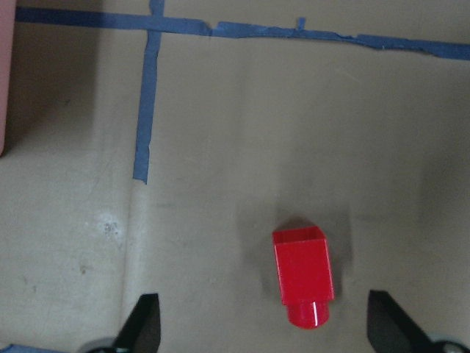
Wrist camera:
For this image, determine the depth of the red brick at (302, 276). Answer in a sentence.
That's 198 mm.

Longest visible extent of the red brick at (302, 276)? Answer in a sentence.
That's around 59 mm.

How much jaw opening does the red brick at (302, 276) require? Tell me briefly.
Best guess: 30 mm.

